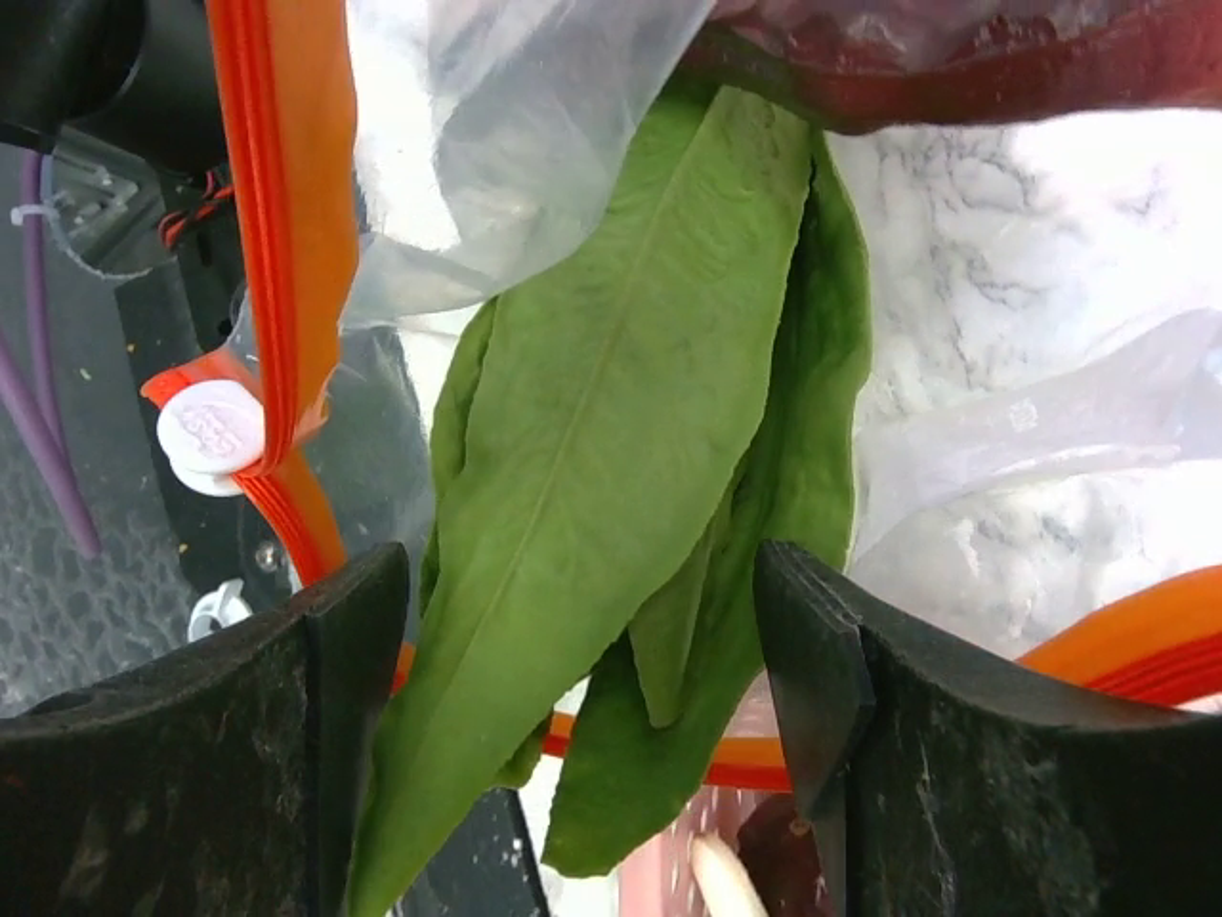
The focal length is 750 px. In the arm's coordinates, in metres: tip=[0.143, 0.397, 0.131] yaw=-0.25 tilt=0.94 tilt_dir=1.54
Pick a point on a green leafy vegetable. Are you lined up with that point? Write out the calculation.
Green leafy vegetable: pixel (617, 409)
Spot straight below the gripper: (580, 554)
Error right in the picture ≈ 0.014 m
Error up in the picture ≈ 0.026 m
Picture right, in the arm's axes = (cos(yaw), sin(yaw)) = (cos(-0.25), sin(-0.25)) = (0.969, -0.247)
Picture up, in the arm's axes = (-sin(yaw), cos(yaw)) = (0.247, 0.969)
Move = error right · picture right + error up · picture up = 0.014 · (0.969, -0.247) + 0.026 · (0.247, 0.969) = (0.020, 0.022) m
Target = tip + move = (0.143, 0.397) + (0.020, 0.022) = (0.163, 0.419) m
Distance to move = √(0.020² + 0.022²) = 0.030 m
Lined up (within 0.02 m)? 0.030 ≥ 0.02, so no
